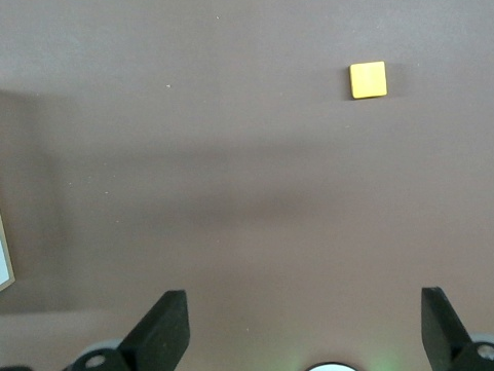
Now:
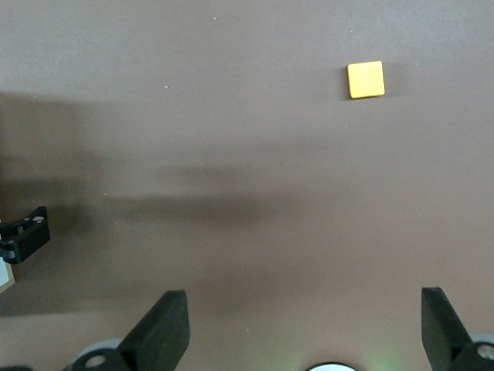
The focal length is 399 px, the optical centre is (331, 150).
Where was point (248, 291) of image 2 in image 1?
[248, 290]
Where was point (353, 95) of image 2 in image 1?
[356, 95]
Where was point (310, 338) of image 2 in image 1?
[311, 338]
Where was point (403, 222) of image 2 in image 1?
[404, 222]
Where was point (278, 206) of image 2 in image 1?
[280, 205]
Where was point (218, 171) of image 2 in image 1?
[219, 170]
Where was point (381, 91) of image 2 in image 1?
[383, 92]
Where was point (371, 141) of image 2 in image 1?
[373, 141]
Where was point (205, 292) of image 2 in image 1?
[206, 291]
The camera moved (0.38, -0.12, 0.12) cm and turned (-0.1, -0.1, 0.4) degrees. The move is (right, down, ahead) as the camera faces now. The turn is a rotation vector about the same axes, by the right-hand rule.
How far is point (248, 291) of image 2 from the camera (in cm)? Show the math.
In image 1: (248, 290)
Lens distortion: small
Without the rotation = (248, 290) rotated by (0.1, 0.1, -0.4) degrees = (250, 290)
Disparity in x = 250 - 248 = 2 px, too small to triangulate
Depth ≈ 71.2 cm
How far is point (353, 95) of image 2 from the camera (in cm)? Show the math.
In image 1: (356, 95)
Lens distortion: small
Without the rotation = (356, 95) rotated by (0.1, 0.1, -0.4) degrees = (356, 94)
Disparity in x = 356 - 353 = 3 px, too small to triangulate
Depth ≈ 60.1 cm
